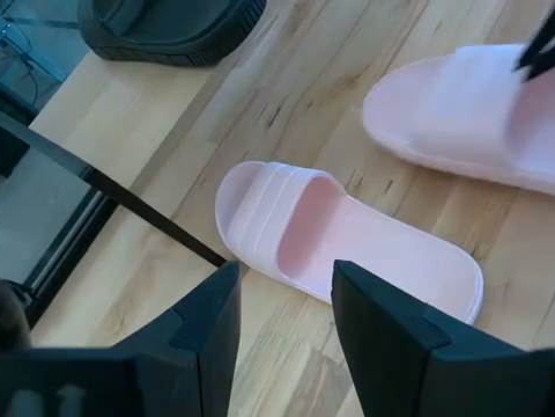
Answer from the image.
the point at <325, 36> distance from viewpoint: 0.48 metres.
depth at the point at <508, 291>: 0.27 metres.
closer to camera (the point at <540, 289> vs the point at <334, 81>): The point at <540, 289>.
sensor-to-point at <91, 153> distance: 0.30 metres.
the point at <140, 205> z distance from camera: 0.27 metres.
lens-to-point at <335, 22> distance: 0.48 metres.
